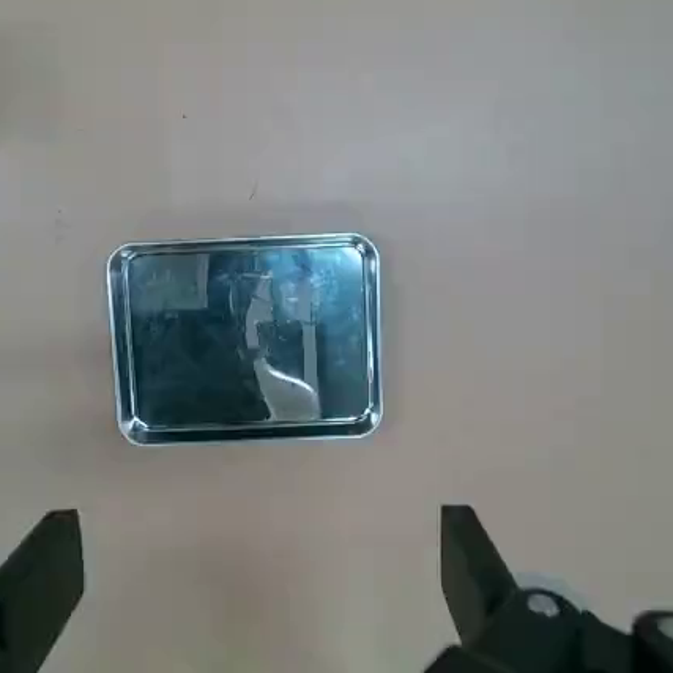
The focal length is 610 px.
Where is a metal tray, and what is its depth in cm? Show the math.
Position in the image: (246, 338)
Endpoints: (112, 343), (378, 334)
Size in the image = sqrt((378 - 112)^2 + (343 - 334)^2) = 266 px
Actual size: about 26.8 cm
Depth = focal length * actual size / size in the image = 610 * 26.8 / 266 = 61.5 cm
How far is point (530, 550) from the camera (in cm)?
64.3
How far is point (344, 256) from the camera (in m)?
0.606
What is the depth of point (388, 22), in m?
0.587
